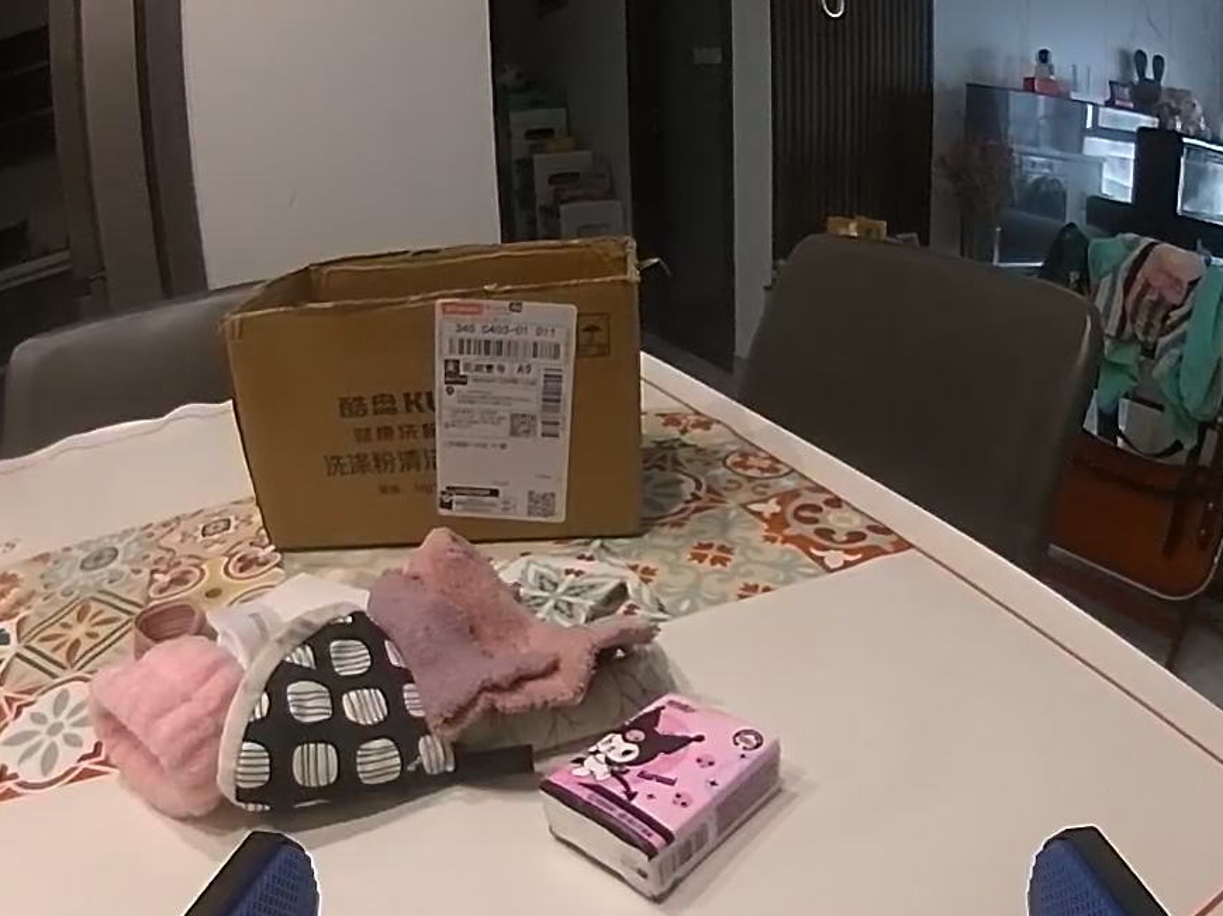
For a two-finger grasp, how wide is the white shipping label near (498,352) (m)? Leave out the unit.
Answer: 0.073
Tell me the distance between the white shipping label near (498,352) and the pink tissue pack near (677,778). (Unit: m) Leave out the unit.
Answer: 0.254
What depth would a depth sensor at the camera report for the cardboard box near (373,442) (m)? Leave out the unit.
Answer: 0.456
